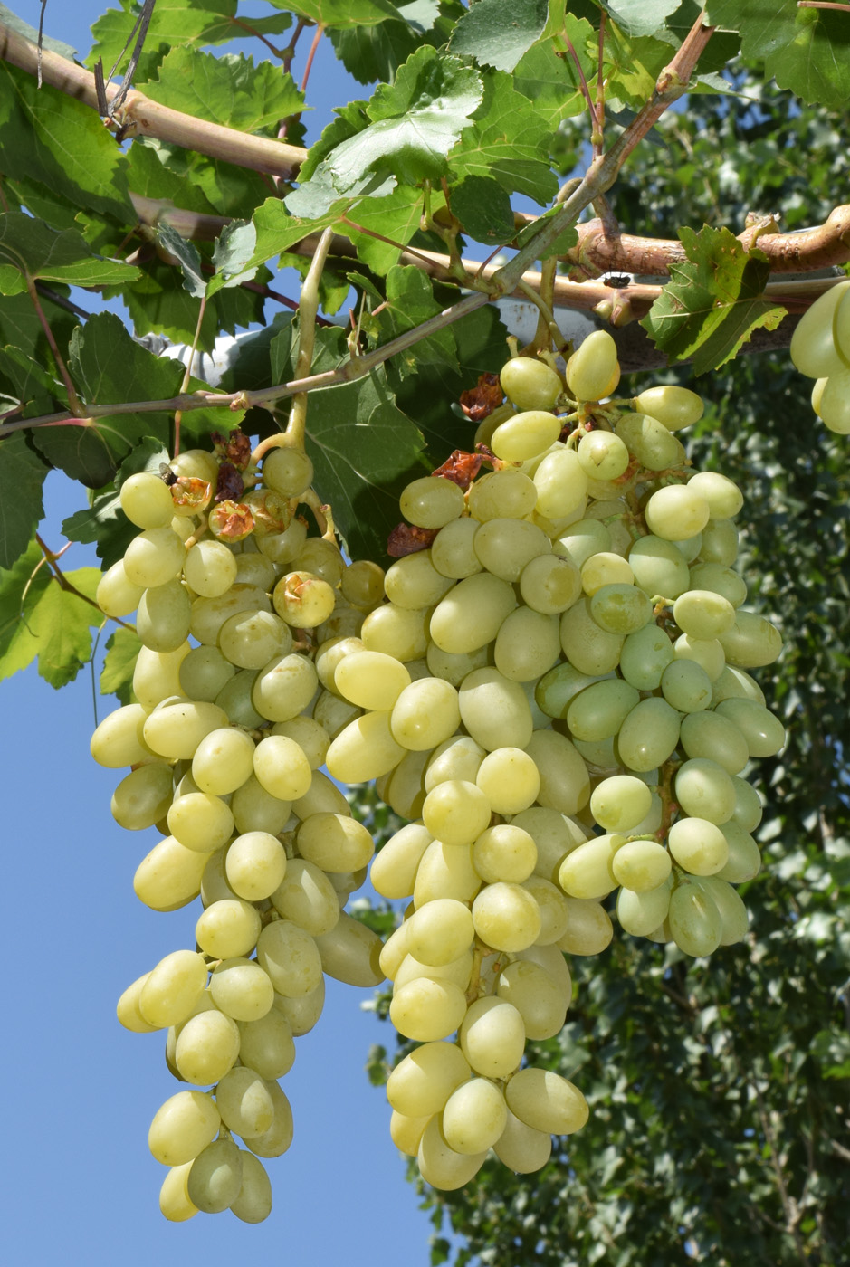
range to the grape leaf seen at (396, 133) ... 443 millimeters.
nearer the camera, the green leaf seen at (355, 443) or the grape bunch seen at (551, 738) ... The grape bunch.
lens-to-green grape seen at (558, 772) distance ... 451 millimeters.
nearest pick (the point at (36, 600), the point at (456, 854)) ... The point at (456, 854).
distance camera to the point at (243, 625) ... 460 millimeters.
